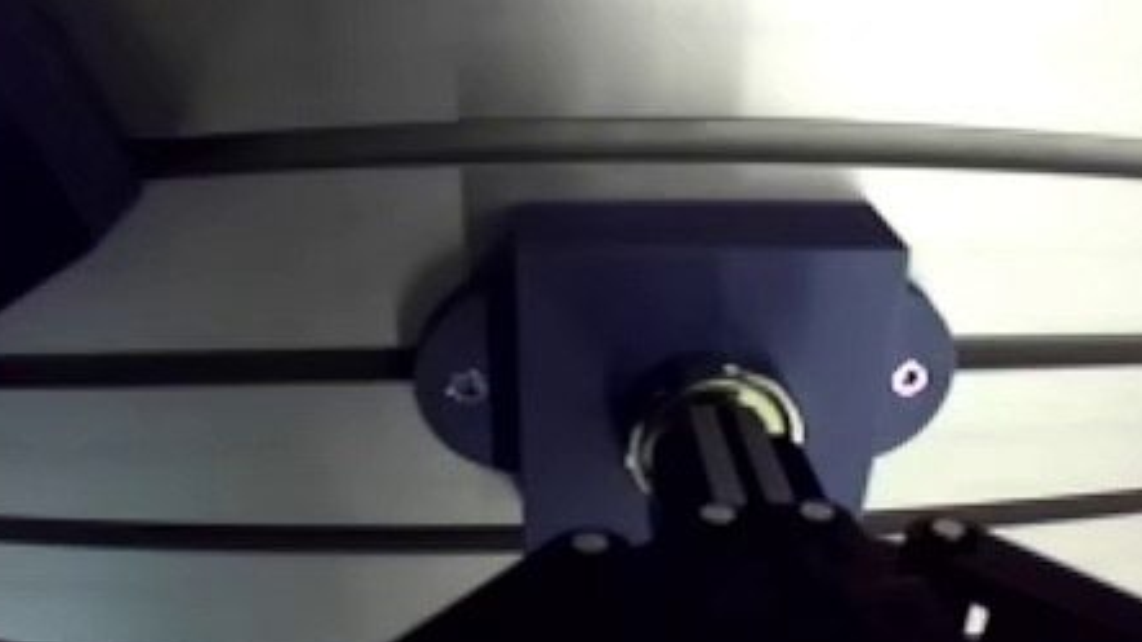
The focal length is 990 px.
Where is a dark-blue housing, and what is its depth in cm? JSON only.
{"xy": [594, 321], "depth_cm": 18.3}
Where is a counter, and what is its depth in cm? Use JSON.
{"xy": [1058, 176], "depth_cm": 19.6}
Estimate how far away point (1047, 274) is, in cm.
20.8
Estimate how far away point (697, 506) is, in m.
0.143
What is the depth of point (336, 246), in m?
0.202
